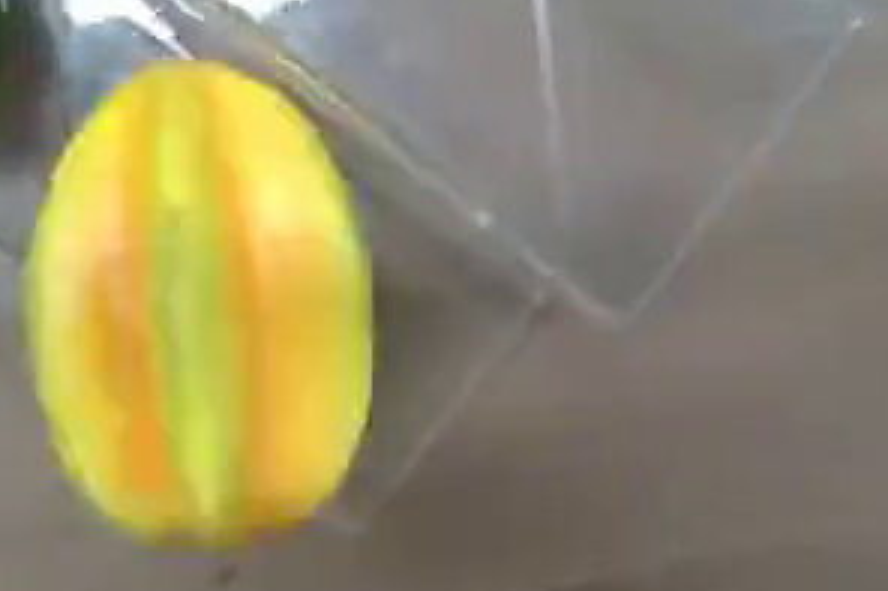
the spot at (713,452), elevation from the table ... 0.0 cm
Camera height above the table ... 31.7 cm
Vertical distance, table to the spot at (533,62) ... 0.0 cm
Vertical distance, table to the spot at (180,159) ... 8.0 cm
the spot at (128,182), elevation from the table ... 8.1 cm
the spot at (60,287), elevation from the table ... 8.1 cm
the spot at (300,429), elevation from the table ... 8.2 cm
